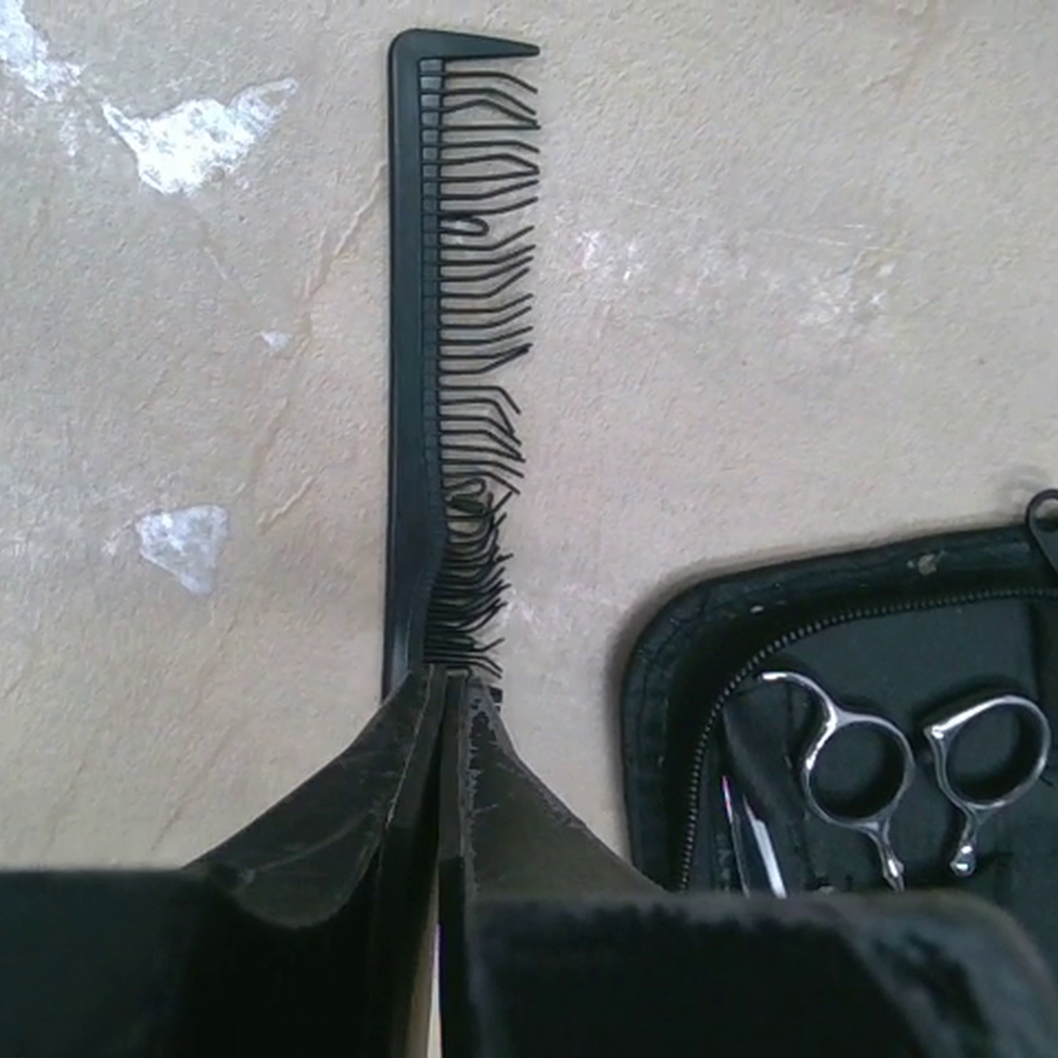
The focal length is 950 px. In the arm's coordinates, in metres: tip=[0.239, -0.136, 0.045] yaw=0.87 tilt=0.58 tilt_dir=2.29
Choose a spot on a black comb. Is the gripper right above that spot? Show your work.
Black comb: at (466, 170)
Where the gripper would land: (435, 612)
Offset right in the picture ≈ 0.005 m
Offset up in the picture ≈ 0.080 m
Picture right, in the arm's axes = (cos(yaw), sin(yaw)) = (cos(0.87), sin(0.87)) = (0.645, 0.764)
Picture up, in the arm's axes = (-sin(yaw), cos(yaw)) = (-0.764, 0.645)
Move = offset right * picture right + offset up * picture up = 0.005 * (0.645, 0.764) + 0.080 * (-0.764, 0.645) = (-0.058, 0.055) m
Target = tip + move = (0.239, -0.136) + (-0.058, 0.055) = (0.181, -0.081) m
Length of the move = sqrt((-0.058)^2 + 0.055^2) = 0.080 m
Lined up (within 0.02 m)? 0.080 >= 0.02, so no
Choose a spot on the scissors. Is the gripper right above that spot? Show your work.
Scissors: at (869, 821)
Where the gripper would land: (435, 612)
Offset right in the picture ≈ 0.091 m
Offset up in the picture ≈ -0.046 m
Picture right, in the arm's axes = (cos(yaw), sin(yaw)) = (cos(0.87), sin(0.87)) = (0.645, 0.764)
Picture up, in the arm's axes = (-sin(yaw), cos(yaw)) = (-0.764, 0.645)
Move = offset right * picture right + offset up * picture up = 0.091 * (0.645, 0.764) + (-0.046) * (-0.764, 0.645) = (0.094, 0.040) m
Target = tip + move = (0.239, -0.136) + (0.094, 0.040) = (0.333, -0.096) m
Length of the move = sqrt(0.094^2 + 0.040^2) = 0.102 m
Lined up (within 0.02 m)? 0.102 >= 0.02, so no
